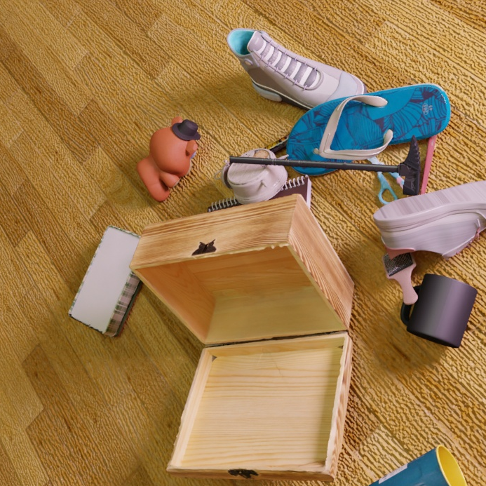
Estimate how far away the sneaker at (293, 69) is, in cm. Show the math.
Opposite edges: (232, 30), (363, 94)
Physical size across the line of sight: about 25.5 cm
Size in pixels = sqrt((363 - 232)^2 + (94 - 30)^2) = 146 px
Focal length: about 640 px
Distance = focal length * physical size / size in pixels = 640 * 25.5 / 146 = 111.8 cm
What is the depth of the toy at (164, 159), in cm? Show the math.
Opposite edges: (192, 121), (152, 197)
Physical size across the line of sight: about 16.9 cm
Size in pixels = sqrt((192 - 152)^2 + (197 - 121)^2) = 86 px
Distance = focal length * physical size / size in pixels = 640 * 16.9 / 86 = 125.8 cm
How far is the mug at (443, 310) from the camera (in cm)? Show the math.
Opposite edges: (402, 304), (467, 326)
Physical size across the line of sight: about 10.0 cm
Size in pixels = sqrt((467 - 402)^2 + (326 - 304)^2) = 69 px
Distance = focal length * physical size / size in pixels = 640 * 10.0 / 69 = 92.8 cm
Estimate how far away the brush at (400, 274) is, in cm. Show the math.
Opposite edges: (405, 252), (408, 305)
Physical size across the line of sight: about 8.0 cm
Size in pixels = sqrt((408 - 405)^2 + (305 - 252)^2) = 53 px
Distance = focal length * physical size / size in pixels = 640 * 8.0 / 53 = 96.6 cm
